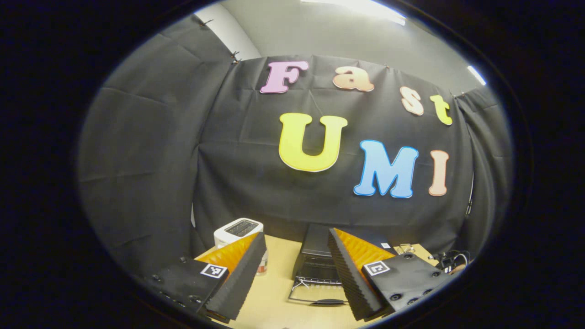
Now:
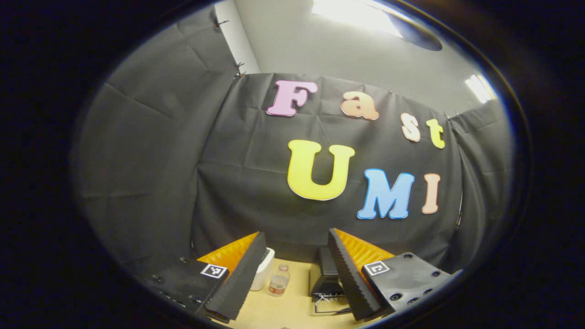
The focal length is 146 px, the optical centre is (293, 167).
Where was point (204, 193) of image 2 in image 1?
[204, 170]
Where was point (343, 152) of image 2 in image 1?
[335, 122]
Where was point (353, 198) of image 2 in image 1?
[349, 171]
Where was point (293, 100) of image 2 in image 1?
[285, 78]
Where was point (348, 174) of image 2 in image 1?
[341, 144]
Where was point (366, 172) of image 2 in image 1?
[362, 143]
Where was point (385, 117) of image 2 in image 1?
[382, 89]
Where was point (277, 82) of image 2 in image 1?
[269, 64]
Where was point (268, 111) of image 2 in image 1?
[261, 90]
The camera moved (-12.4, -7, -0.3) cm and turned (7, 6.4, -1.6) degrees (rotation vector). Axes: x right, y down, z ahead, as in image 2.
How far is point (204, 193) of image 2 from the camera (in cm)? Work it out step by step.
Match in image 1: (204, 170)
Lens distortion: too large to triangulate
Depth ≈ 71.6 cm
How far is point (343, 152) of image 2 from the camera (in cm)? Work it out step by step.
Match in image 1: (335, 122)
Lens distortion: too large to triangulate
Depth ≈ 76.2 cm
